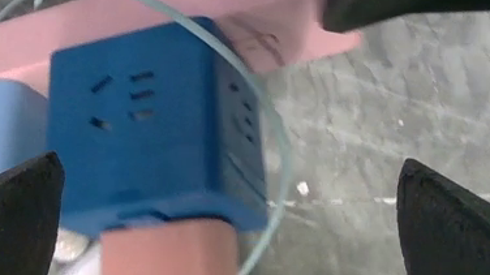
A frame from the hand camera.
### A card covers exactly one half of the image, right or left. Which half must it be if the blue cube plug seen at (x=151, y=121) is showing?
right

### Which way should the camera pan to bring the blue cube plug to the centre of the view, left or right?
left

